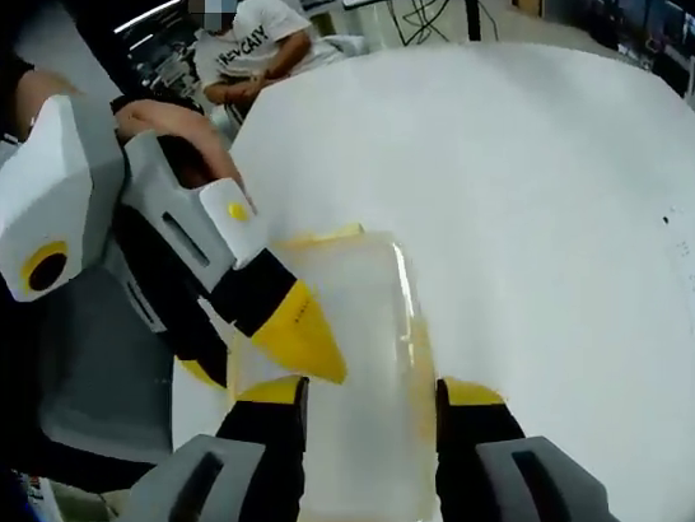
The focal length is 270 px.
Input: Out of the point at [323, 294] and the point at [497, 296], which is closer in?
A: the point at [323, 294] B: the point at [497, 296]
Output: B
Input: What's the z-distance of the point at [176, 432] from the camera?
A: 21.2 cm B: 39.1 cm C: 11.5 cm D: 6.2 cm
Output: A
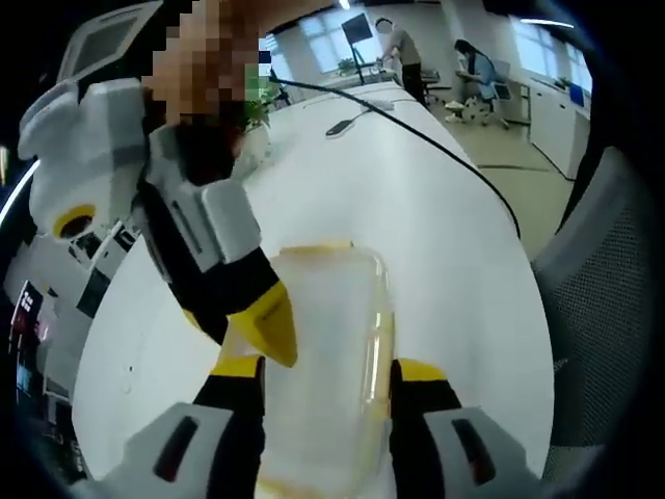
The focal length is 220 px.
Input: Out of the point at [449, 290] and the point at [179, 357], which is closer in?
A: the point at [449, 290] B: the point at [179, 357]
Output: A
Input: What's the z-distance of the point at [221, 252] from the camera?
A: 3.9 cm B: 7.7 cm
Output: B
